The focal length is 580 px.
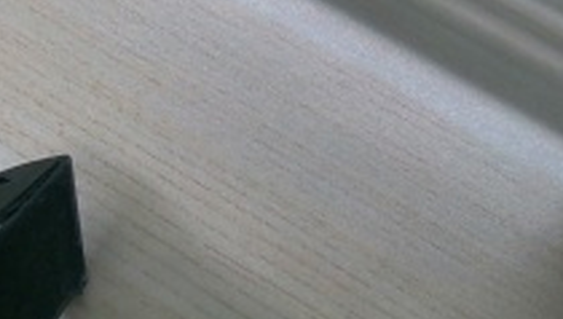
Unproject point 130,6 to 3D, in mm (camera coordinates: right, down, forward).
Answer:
(-28, -29, 110)

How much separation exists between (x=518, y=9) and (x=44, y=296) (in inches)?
3.65

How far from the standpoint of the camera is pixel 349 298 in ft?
0.317

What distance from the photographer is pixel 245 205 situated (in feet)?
0.331

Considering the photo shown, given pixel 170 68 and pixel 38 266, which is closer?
pixel 38 266

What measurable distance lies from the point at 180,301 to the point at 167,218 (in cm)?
1.4

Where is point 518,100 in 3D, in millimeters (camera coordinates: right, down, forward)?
(43, -11, 103)

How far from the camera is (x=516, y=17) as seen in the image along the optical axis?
10.6 centimetres

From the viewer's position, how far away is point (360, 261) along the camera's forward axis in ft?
0.321

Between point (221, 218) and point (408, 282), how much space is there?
33 mm

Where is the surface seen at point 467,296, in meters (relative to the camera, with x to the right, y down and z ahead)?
(0.031, 0.023, 0.096)

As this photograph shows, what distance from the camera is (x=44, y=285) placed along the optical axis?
0.251 feet

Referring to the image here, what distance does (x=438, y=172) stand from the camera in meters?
0.100

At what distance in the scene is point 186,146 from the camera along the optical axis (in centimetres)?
10.3

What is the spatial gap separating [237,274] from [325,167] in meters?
0.024

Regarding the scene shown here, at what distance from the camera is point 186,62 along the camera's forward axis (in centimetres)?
10.7

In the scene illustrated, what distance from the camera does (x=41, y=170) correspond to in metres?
0.078

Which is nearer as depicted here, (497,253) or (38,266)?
(38,266)

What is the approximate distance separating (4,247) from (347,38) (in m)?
0.067

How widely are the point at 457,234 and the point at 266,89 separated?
4.2cm
